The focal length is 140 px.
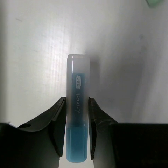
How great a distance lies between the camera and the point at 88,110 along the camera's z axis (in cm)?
13.4

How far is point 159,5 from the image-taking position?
0.172m

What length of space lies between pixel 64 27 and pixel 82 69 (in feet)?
0.253

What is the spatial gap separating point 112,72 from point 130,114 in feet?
0.231

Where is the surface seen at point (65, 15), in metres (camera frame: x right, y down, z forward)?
(-0.024, -0.089, 0.177)

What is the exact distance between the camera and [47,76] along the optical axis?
0.642ft

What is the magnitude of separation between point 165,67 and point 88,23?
12.1 centimetres

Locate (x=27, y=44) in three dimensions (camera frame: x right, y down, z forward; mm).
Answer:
(-77, -54, 186)

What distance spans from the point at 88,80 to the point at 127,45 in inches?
3.26

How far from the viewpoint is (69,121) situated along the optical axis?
13.7cm

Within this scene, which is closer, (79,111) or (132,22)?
(79,111)

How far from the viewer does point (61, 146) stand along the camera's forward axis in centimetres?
10.1

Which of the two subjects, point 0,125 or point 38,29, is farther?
point 38,29

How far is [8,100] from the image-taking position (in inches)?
8.09

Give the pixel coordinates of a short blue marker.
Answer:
(77, 115)

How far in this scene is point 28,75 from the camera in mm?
196

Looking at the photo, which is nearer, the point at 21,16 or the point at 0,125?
the point at 0,125

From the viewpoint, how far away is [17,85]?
200mm
